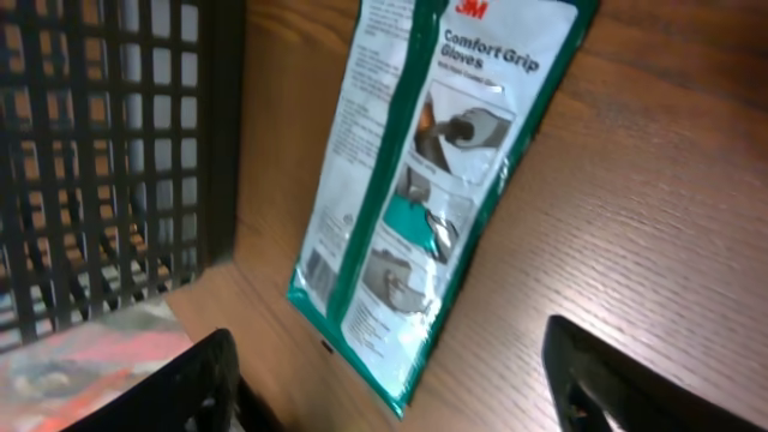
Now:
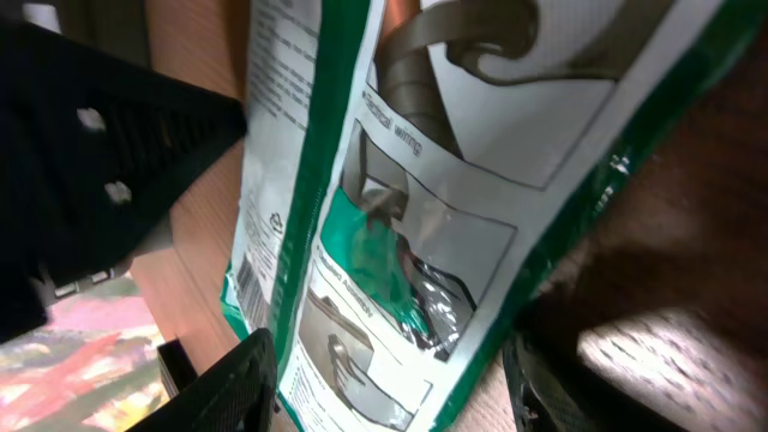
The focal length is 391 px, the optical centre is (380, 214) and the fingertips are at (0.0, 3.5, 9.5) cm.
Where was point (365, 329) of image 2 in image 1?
[407, 259]
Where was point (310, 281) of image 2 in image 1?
[373, 245]
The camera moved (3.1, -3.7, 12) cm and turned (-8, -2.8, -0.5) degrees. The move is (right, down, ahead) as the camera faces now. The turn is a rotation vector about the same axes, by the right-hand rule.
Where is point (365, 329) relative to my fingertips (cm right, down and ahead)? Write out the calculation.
Same point in image 1: (407, 259)
Lens distortion: small
With the camera's turn undone = (407, 259) rotated by (8, 2.8, 0.5) degrees = (426, 205)
Shift in y = 205 − 329 = -124 px
Pixels from centre = 205 − 214 = -9 px
Depth = (focal length × move down − pixels from centre × move ahead) / shift = (391 × (-3.7) − (-9) × 12) / (-124) = (-1446.7 − (-108)) / (-124) = -1338.7 / (-124) = 10.8 cm
Right of the camera = (x − centre x) × depth / focal length = (365 − 380) × 10.8 / 391 = -0.4 cm
Down from the camera = (y − centre y) × depth / focal length = (329 − 214) × 10.8 / 391 = 3.2 cm
From the fingertips = (right, down, depth) − fingertips = (-0.4, 3.2, 10.8) − (0.0, 3.5, 9.5) = (-0.4, -0.3, 1.3) cm
If I closed now, would that point be between the fingertips? maybe
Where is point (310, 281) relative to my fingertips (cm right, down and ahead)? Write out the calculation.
Same point in image 1: (373, 245)
Lens distortion: small
With the camera's turn undone = (373, 245) rotated by (8, 2.8, 0.5) degrees = (392, 190)
Shift in y = 190 − 281 = -91 px
Pixels from centre = 190 − 214 = -24 px
Depth = (focal length × move down − pixels from centre × move ahead) / shift = (391 × (-3.7) − (-24) × 12) / (-91) = (-1446.7 − (-288)) / (-91) = -1158.7 / (-91) = 12.7 cm
Right of the camera = (x − centre x) × depth / focal length = (310 − 380) × 12.7 / 391 = -2.3 cm
Down from the camera = (y − centre y) × depth / focal length = (281 − 214) × 12.7 / 391 = 2.2 cm
From the fingertips = (right, down, depth) − fingertips = (-2.3, 2.2, 12.7) − (0.0, 3.5, 9.5) = (-2.3, -1.3, 3.2) cm
If I closed now, would that point be between the fingertips? no
